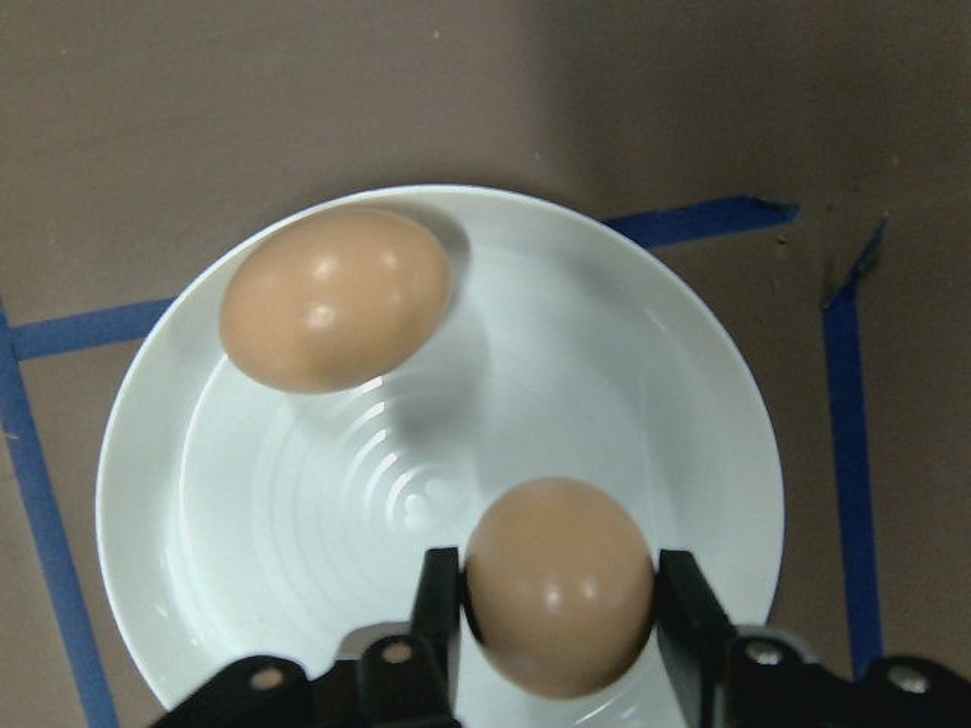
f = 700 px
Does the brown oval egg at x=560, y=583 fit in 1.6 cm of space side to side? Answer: no
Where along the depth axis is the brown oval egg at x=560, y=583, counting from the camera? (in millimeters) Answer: 128 mm
